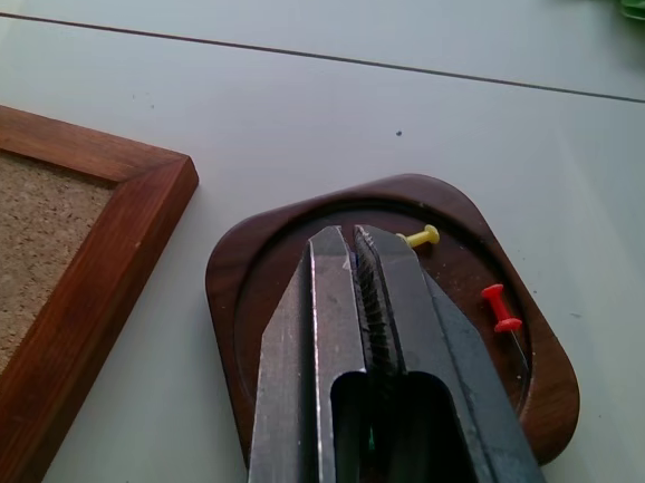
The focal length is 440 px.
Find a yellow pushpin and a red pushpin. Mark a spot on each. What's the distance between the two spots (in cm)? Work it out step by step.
Yellow pushpin: pixel (430, 234), depth ≈ 14.4 cm
Red pushpin: pixel (509, 322), depth ≈ 12.8 cm
Offset across the image ≈ 3.1 cm
Depth offset = 14.4 − 12.8 = 1.6 cm
Distance = √(offset across the image² + depth offset²) = √(3.1² + 1.6²) = 3.5 cm
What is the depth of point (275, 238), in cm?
14.4
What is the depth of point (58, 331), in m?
0.128
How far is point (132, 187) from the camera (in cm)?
15.2
